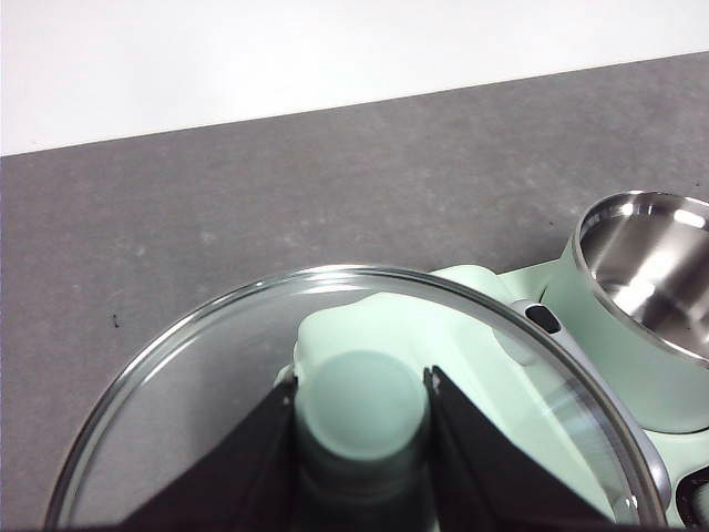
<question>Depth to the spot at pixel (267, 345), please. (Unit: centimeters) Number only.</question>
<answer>17.9</answer>
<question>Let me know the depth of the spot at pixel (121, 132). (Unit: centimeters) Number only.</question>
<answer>60.9</answer>
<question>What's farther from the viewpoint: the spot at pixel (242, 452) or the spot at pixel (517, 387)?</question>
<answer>spot at pixel (517, 387)</answer>
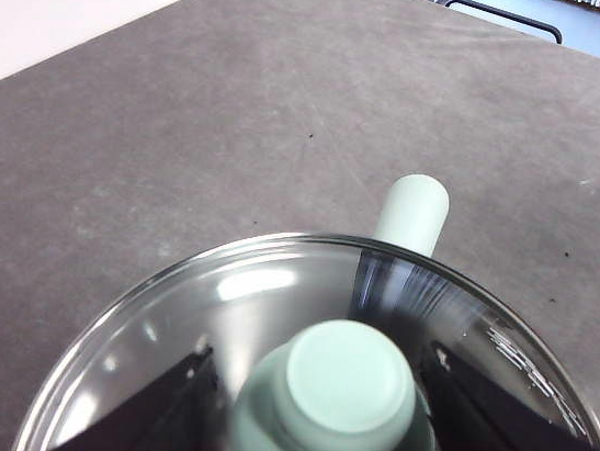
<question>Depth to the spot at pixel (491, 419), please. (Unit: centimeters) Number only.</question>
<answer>8.1</answer>
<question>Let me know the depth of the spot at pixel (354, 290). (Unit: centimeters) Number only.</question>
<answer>18.2</answer>
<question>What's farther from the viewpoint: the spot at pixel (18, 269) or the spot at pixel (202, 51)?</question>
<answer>spot at pixel (202, 51)</answer>
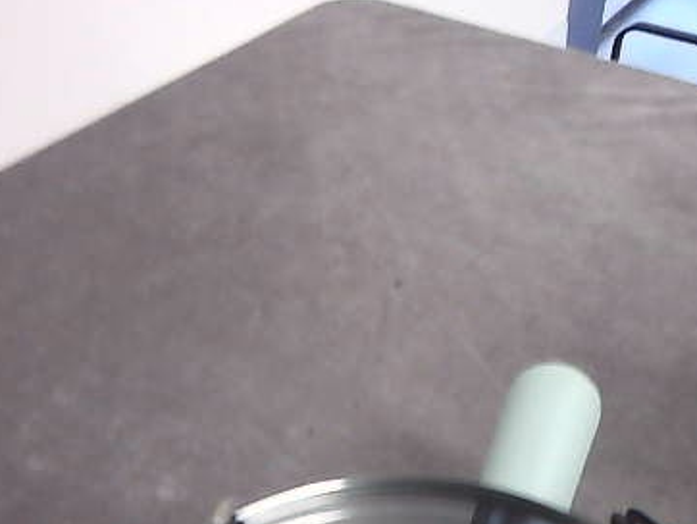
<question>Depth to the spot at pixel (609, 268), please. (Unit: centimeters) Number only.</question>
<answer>52.2</answer>
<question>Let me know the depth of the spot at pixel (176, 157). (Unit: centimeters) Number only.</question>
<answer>63.1</answer>
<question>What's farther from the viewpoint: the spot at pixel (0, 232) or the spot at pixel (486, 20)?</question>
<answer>spot at pixel (486, 20)</answer>
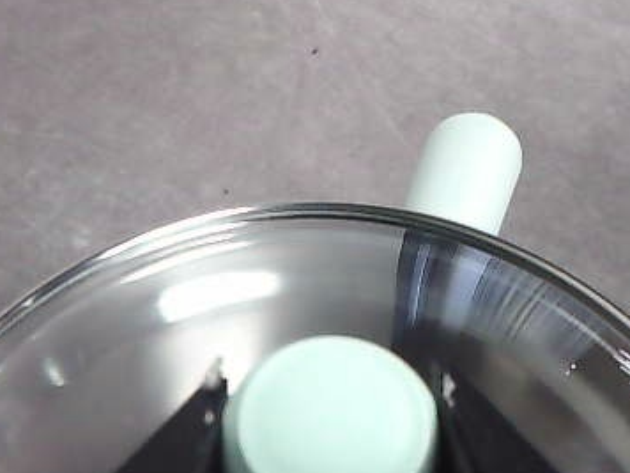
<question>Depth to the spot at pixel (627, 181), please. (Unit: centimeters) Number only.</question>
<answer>41.4</answer>
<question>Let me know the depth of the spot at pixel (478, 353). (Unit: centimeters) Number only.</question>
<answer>18.6</answer>
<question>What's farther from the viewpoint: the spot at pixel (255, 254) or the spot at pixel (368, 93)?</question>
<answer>spot at pixel (368, 93)</answer>
